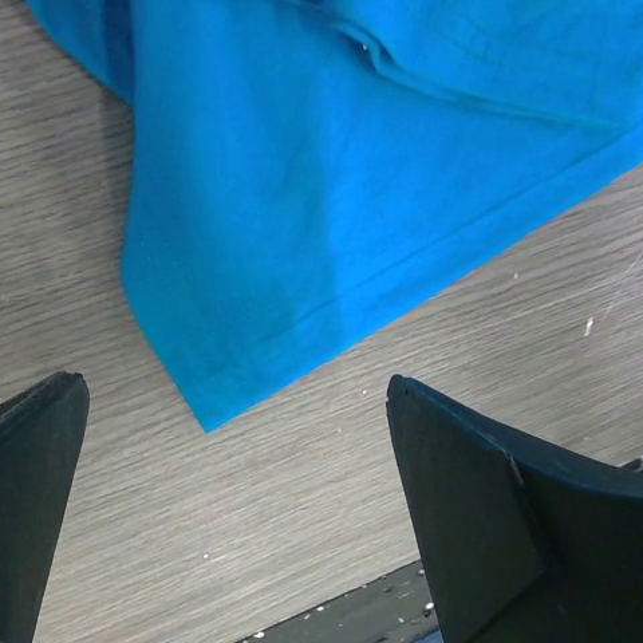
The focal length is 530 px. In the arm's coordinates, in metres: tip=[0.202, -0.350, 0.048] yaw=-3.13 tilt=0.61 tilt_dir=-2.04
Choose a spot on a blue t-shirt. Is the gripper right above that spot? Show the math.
Blue t-shirt: pixel (340, 154)
Where the gripper would land: (209, 350)
Offset right in the picture ~ 0.044 m
Offset up in the picture ~ 0.061 m
Picture right, in the arm's axes = (cos(yaw), sin(yaw)) = (cos(-3.13), sin(-3.13)) = (-1.000, -0.012)
Picture up, in the arm's axes = (-sin(yaw), cos(yaw)) = (0.012, -1.000)
Move = offset right * picture right + offset up * picture up = 0.044 * (-1.000, -0.012) + 0.061 * (0.012, -1.000) = (-0.043, -0.062) m
Target = tip + move = (0.202, -0.350) + (-0.043, -0.062) = (0.159, -0.412) m
Distance to move = sqrt((-0.043)**2 + (-0.062)**2) = 0.075 m
Lined up (within 0.02 m)? 0.075 >= 0.02, so no
